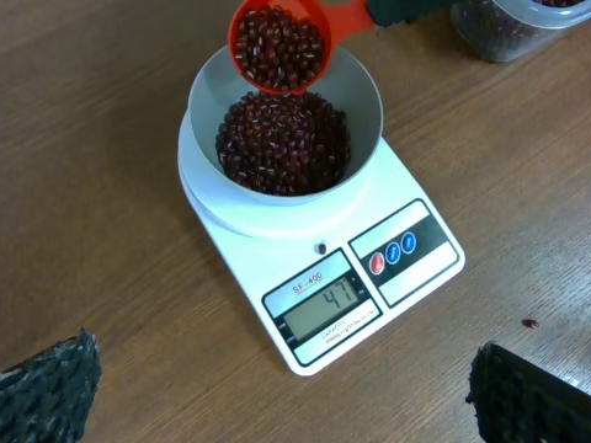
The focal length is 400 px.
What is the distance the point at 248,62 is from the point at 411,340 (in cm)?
22.0

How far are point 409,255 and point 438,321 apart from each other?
55 mm

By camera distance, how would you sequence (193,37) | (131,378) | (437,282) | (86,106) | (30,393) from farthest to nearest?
(193,37) → (86,106) → (437,282) → (131,378) → (30,393)

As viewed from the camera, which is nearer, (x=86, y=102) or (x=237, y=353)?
(x=237, y=353)

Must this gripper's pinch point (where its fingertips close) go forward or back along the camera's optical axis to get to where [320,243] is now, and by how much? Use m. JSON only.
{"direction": "forward", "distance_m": 0.190}

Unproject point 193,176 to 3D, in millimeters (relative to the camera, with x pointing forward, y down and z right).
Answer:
(276, -31, -70)

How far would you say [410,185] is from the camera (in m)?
0.304

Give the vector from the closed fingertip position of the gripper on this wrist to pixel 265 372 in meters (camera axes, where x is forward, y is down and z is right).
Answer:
(0.182, 0.071, -0.019)

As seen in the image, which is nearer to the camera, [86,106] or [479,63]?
[86,106]

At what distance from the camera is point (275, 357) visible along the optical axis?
281 mm

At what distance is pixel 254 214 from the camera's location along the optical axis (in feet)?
0.888

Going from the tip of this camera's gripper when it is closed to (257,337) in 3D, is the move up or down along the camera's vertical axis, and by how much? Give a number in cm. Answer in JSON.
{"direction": "down", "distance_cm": 4.9}

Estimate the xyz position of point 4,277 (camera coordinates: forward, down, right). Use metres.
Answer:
(0.285, 0.041, -0.211)

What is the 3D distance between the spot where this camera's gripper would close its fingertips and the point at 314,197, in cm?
14.2

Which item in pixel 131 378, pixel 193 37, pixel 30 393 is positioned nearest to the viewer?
pixel 30 393

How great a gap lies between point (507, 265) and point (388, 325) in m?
0.109

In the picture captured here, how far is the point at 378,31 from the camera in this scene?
1.241 ft

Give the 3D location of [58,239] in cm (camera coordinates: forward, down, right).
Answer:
(29.6, 1.3, -17.8)

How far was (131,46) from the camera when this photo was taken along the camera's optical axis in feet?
1.166

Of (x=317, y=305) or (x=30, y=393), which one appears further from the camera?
(x=317, y=305)

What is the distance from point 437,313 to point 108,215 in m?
0.260

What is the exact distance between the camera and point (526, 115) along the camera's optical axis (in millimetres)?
359

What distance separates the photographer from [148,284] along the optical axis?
290 mm

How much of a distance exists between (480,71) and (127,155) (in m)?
0.324

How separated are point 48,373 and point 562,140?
1.344 feet

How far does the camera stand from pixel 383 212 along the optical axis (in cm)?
29.6

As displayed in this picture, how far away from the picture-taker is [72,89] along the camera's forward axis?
0.338 meters
